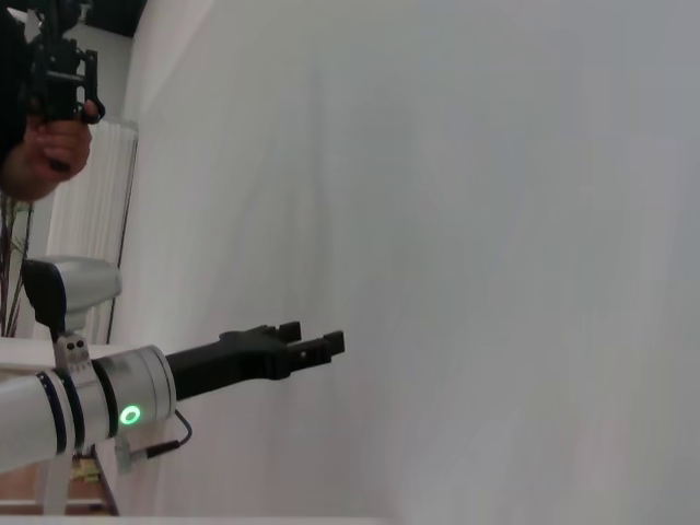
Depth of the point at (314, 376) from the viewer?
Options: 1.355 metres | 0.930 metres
0.930 metres

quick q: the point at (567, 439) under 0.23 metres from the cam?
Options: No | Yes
No

